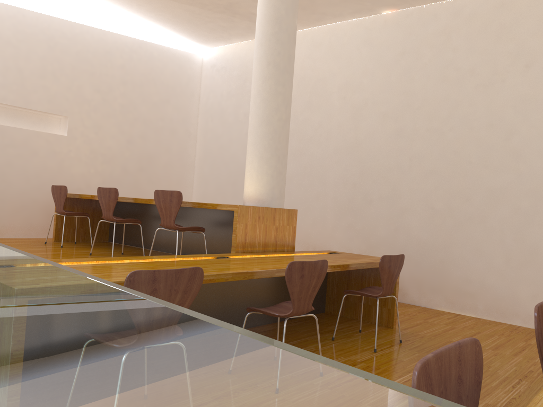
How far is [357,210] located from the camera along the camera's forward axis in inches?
232

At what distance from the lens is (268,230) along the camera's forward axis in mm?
3989

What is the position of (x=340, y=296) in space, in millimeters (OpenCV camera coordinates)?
(656, 889, 4491)

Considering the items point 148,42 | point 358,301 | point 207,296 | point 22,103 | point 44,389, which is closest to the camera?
point 44,389

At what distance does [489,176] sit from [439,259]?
3.38 ft

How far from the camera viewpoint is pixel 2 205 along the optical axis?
19.0 ft

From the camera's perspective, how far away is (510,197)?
4753 millimetres

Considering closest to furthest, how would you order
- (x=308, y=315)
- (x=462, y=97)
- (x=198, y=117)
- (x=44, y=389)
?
(x=44, y=389) → (x=308, y=315) → (x=462, y=97) → (x=198, y=117)

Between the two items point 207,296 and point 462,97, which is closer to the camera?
point 207,296

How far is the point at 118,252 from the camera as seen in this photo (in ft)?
16.9

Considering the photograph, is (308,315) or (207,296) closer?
(308,315)

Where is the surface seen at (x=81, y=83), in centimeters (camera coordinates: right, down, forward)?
(-261, -164, 646)

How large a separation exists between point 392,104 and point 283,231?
249 cm

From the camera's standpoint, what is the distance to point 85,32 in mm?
6468

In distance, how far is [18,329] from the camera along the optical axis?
1463mm

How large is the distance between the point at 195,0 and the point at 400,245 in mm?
3999

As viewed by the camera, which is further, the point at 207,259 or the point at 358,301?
the point at 358,301

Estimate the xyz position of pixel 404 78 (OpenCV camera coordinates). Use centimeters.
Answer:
(158, -148, 558)

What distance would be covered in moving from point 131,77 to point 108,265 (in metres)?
5.19

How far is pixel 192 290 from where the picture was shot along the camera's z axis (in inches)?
79.6

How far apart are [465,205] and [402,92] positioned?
154cm

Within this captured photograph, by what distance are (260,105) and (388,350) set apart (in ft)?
8.54

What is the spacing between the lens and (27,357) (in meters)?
1.39
